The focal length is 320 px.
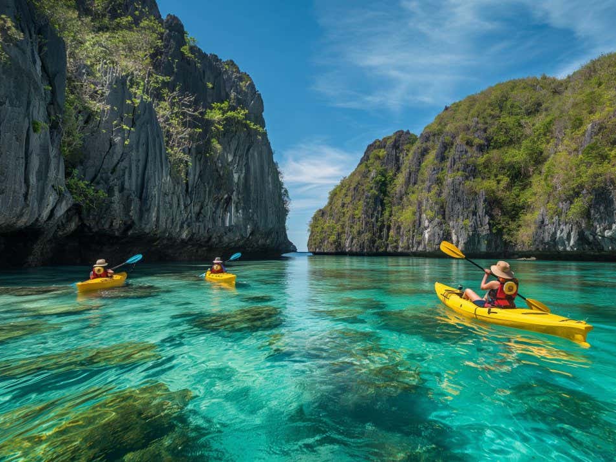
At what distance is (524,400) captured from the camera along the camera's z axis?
348cm

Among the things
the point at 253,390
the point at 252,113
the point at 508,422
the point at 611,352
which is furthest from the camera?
the point at 252,113

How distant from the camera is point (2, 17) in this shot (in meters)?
12.8

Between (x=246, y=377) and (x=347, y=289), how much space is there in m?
9.54

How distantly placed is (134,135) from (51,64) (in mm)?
5549

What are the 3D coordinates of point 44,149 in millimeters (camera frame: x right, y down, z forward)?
(-11204, -3496, 14795)

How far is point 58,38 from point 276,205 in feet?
105

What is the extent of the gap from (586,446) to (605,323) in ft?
19.2

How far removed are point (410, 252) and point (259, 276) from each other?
146ft

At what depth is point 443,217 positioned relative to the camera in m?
49.0

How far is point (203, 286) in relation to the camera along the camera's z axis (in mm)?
13877

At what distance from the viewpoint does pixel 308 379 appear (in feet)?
14.0

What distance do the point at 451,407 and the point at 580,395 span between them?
1.67 m

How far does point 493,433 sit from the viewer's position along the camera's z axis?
2.92m

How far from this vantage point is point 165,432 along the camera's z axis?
10.0 feet

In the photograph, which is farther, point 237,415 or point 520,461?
point 237,415

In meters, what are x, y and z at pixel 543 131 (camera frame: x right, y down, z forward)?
(34.04, -14.29, 42.65)

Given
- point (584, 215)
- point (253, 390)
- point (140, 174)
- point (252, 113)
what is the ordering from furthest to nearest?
1. point (252, 113)
2. point (584, 215)
3. point (140, 174)
4. point (253, 390)

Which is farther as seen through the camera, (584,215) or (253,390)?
(584,215)

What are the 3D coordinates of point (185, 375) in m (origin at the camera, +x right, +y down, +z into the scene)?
(-1.66, 1.99, 4.56)

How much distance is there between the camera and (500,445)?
2765mm

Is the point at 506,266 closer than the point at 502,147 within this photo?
Yes

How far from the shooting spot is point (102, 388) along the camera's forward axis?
4.08m
